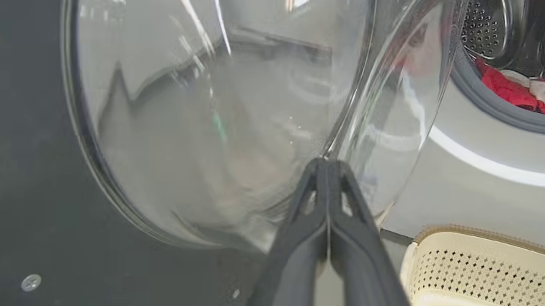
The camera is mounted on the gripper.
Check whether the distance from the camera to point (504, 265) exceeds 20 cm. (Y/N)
Y
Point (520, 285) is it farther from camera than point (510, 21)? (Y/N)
N
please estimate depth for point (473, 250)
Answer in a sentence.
The distance from the camera to point (473, 250) is 50.3 cm.
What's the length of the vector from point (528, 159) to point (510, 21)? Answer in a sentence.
The vector from point (528, 159) to point (510, 21) has a length of 32.1 cm.
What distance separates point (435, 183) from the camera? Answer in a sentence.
From the lens, point (435, 183) is about 52.9 cm away.
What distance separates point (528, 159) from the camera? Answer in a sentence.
Along the camera's viewing axis, point (528, 159) is 44.6 cm out.
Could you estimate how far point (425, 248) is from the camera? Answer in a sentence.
Measured from the camera, point (425, 248) is 51.0 cm away.
